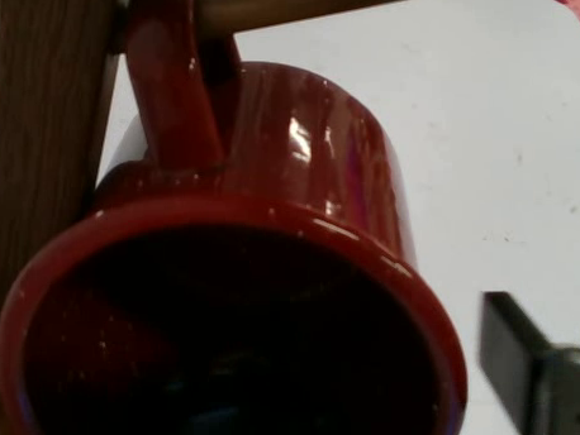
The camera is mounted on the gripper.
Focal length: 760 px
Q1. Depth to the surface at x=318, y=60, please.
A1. It's 50.7 centimeters away.

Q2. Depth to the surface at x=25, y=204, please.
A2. It's 18.2 centimeters away.

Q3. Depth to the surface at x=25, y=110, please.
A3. It's 16.6 centimeters away.

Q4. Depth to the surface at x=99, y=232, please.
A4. It's 14.8 centimeters away.

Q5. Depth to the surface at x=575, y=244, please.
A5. It's 41.9 centimeters away.

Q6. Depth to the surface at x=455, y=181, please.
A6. It's 43.5 centimeters away.

